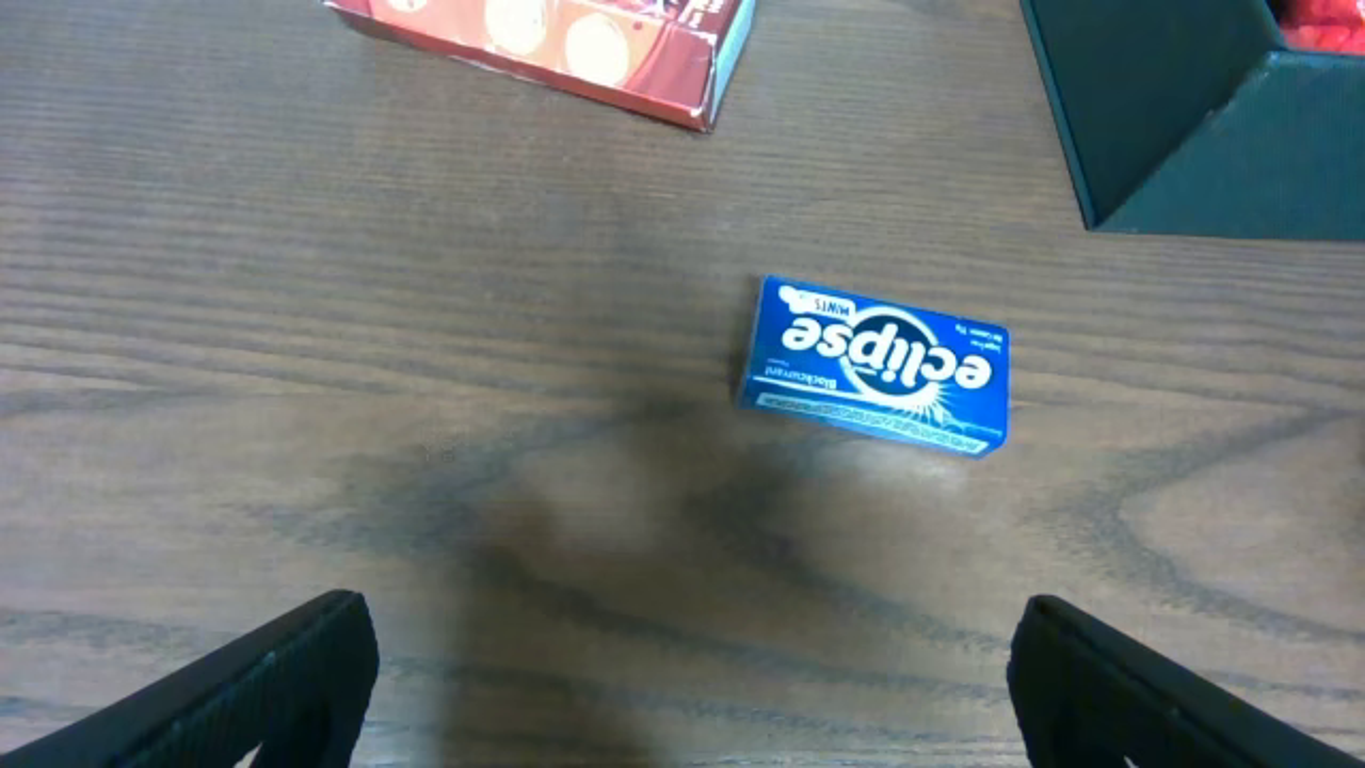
How big is the blue mint box located at (884,370) along its longest side? Answer in a sentence. Answer: It's 7.5 cm long.
will need to grip the blue mint box located at (884,370), how wide is it
Tell me briefly. Answer: 3.9 cm or so.
The blue mint box located at (884,370) is how far from the camera? Tell me briefly. Answer: Roughly 19.8 cm.
How long would a straight line from the blue mint box located at (884,370) to the red snack box located at (643,54) be? Tell me briefly. Answer: Close to 12.9 cm.
distance camera the red snack box located at (643,54)
Tell me briefly. Answer: 22.7 cm from the camera.
